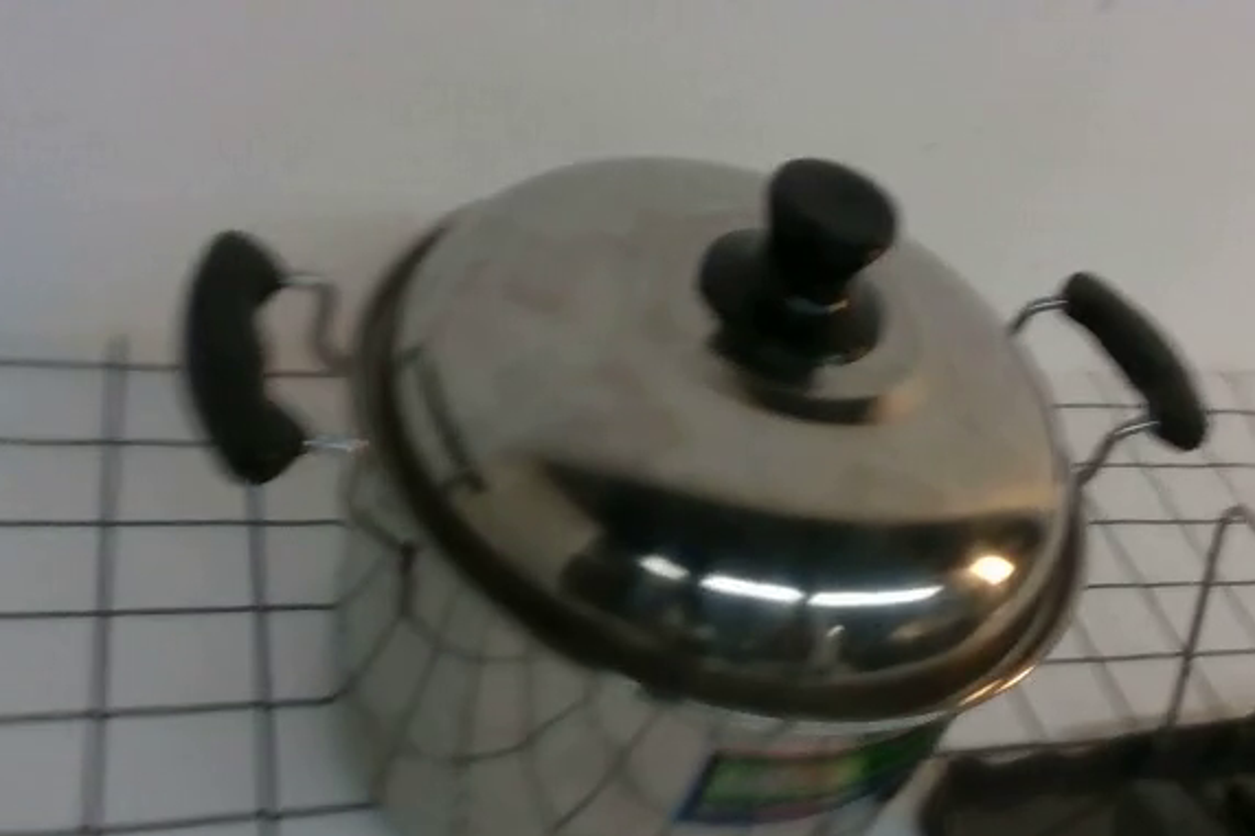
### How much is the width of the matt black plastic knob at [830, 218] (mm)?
33 millimetres

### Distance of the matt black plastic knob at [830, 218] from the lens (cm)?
34.1 centimetres

